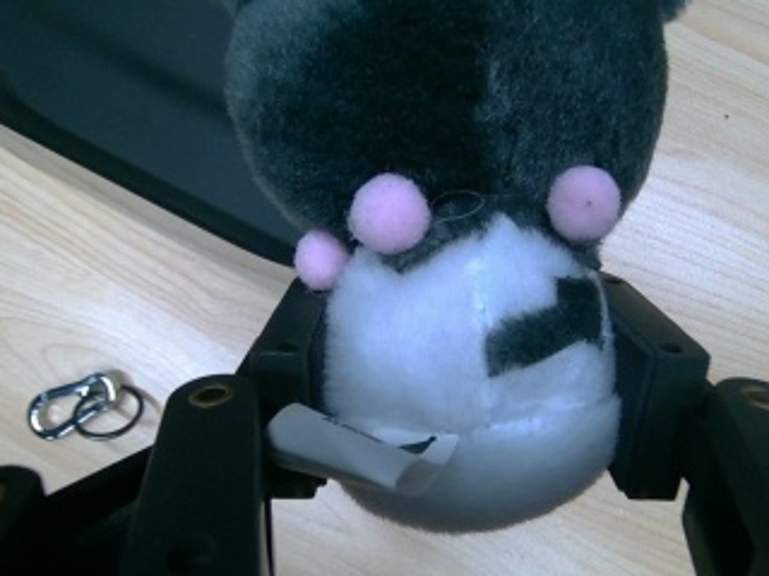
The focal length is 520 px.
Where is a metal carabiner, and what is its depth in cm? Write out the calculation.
Pixel: (97, 390)
Opposite edges: (30, 426), (118, 381)
Span in the image = sqrt((118 - 30)^2 + (426 - 381)^2) = 99 px
Real span ≈ 4.9 cm
Depth = focal length * real span / span in the image = 520 * 4.9 / 99 = 25.7 cm
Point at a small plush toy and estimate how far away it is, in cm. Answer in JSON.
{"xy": [445, 121], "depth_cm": 6.8}
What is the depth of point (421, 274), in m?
0.07
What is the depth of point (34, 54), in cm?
26.4
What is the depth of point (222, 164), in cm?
25.4
